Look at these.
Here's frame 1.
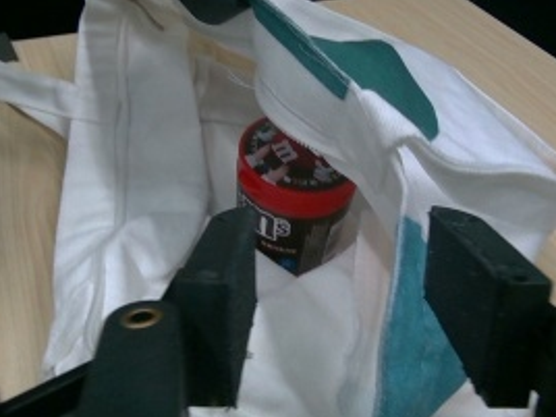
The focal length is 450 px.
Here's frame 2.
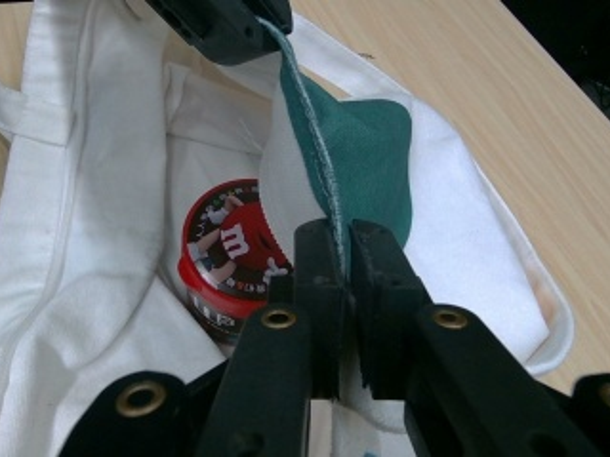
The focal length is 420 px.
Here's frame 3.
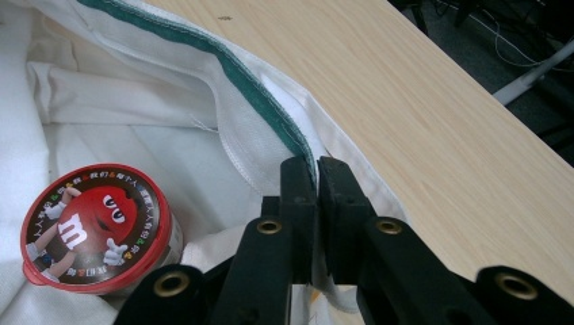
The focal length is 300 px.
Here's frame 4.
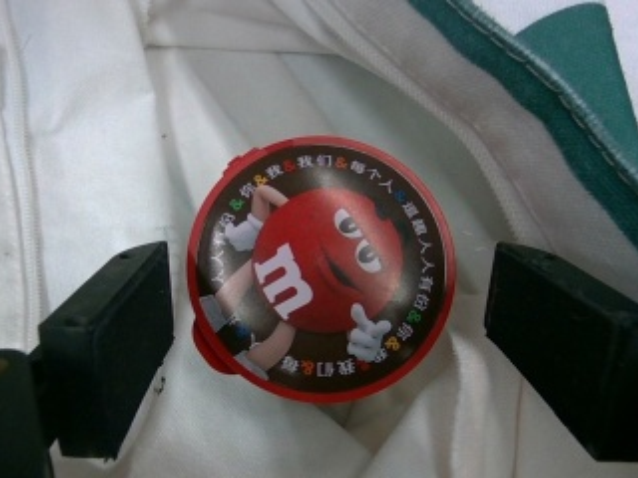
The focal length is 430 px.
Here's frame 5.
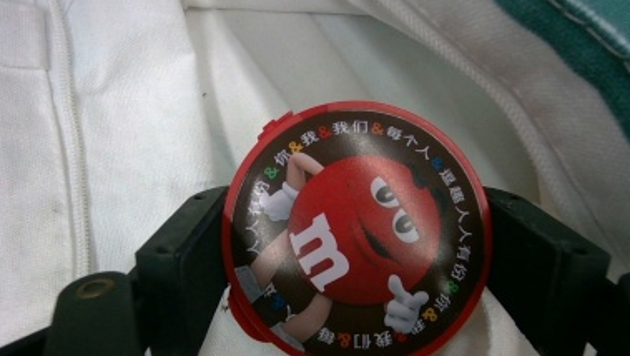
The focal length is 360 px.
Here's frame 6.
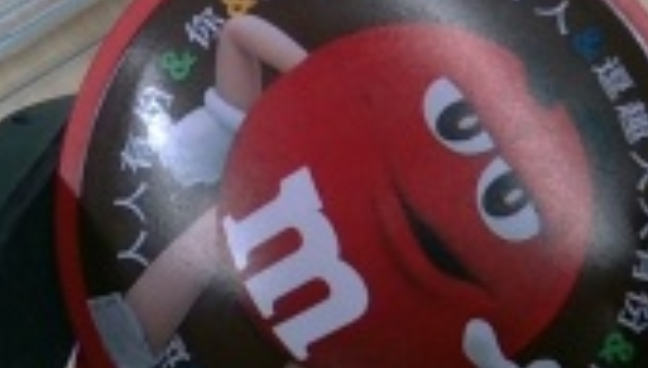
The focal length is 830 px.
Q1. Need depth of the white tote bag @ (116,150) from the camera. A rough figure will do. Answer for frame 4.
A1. About 16 centimetres.

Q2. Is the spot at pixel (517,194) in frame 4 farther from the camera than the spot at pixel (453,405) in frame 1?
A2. No.

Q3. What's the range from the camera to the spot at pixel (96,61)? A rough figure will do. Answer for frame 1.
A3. About 32 centimetres.

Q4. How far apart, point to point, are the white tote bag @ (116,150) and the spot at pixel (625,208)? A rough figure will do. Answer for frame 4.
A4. About 16 centimetres.

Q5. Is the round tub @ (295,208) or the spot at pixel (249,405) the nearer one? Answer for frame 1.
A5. The spot at pixel (249,405).

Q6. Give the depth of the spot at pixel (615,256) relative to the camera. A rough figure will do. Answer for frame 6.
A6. About 8 centimetres.

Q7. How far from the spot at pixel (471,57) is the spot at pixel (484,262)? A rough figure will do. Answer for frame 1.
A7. About 47 centimetres.

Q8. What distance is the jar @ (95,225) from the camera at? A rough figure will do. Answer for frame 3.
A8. About 14 centimetres.

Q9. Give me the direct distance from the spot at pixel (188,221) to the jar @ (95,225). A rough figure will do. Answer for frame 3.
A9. About 9 centimetres.

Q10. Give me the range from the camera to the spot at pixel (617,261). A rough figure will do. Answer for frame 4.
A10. About 9 centimetres.

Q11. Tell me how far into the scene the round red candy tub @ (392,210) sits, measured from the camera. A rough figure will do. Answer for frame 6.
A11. About 7 centimetres.

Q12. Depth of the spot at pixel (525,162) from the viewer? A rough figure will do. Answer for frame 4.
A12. About 10 centimetres.

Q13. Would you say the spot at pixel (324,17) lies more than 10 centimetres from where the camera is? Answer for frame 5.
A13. Yes.

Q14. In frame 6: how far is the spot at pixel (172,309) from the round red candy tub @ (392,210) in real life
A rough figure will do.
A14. About 2 centimetres.

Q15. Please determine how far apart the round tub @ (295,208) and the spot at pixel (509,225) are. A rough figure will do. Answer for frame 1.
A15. About 10 centimetres.

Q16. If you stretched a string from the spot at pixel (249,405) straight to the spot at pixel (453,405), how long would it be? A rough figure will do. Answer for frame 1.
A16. About 10 centimetres.

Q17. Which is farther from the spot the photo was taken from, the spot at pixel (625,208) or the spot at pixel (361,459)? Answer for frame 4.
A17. The spot at pixel (361,459).

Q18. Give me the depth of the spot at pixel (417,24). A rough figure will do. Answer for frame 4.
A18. About 10 centimetres.

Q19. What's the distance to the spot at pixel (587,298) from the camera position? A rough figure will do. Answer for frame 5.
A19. About 6 centimetres.

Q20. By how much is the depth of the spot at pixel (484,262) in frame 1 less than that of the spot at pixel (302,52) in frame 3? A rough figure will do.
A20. 26 centimetres.

